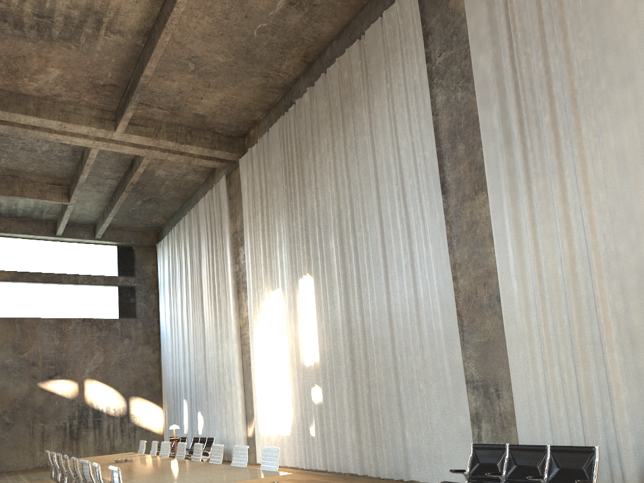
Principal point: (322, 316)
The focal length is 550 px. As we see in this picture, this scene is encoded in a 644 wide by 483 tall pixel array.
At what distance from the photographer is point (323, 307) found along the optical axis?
12.0 meters

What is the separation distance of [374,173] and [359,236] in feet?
4.07

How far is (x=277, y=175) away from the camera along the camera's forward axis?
14032mm

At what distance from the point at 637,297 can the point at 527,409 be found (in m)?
2.10

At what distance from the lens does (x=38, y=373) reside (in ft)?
68.2

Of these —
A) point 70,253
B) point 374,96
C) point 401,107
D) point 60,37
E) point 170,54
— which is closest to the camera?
point 401,107

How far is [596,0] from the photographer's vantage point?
6783 mm

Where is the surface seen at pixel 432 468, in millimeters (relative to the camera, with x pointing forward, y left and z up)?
(9111, -1819, -2516)

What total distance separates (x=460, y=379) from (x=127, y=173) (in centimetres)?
1336

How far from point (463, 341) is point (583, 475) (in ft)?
10.4

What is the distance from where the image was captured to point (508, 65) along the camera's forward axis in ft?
25.8

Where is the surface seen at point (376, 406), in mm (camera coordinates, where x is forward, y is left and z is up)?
(10375, -1021, -1696)

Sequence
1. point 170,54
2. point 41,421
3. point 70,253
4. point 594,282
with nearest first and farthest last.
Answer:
point 594,282 → point 170,54 → point 41,421 → point 70,253

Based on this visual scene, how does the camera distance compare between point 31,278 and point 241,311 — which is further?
point 31,278

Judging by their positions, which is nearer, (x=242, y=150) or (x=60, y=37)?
(x=60, y=37)

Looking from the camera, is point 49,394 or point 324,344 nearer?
point 324,344

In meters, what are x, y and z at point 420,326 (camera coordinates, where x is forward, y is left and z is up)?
(9.40, -1.67, -0.18)

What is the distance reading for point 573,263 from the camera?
23.0ft

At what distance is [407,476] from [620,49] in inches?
274

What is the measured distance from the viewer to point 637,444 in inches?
248

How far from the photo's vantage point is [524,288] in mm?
7629

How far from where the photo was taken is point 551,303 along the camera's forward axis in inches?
284

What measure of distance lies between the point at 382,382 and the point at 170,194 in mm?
12869
